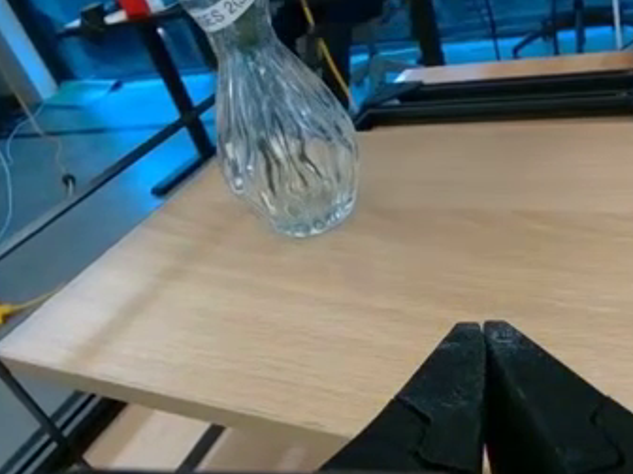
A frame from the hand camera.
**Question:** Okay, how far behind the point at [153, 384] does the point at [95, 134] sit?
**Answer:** 3768mm

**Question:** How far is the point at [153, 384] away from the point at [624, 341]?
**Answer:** 165mm

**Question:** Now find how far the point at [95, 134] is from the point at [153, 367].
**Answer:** 4028mm

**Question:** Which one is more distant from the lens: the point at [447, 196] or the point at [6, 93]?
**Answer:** The point at [6, 93]

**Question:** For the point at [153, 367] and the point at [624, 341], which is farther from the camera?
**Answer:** The point at [153, 367]

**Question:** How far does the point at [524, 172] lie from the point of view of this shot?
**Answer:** 273mm

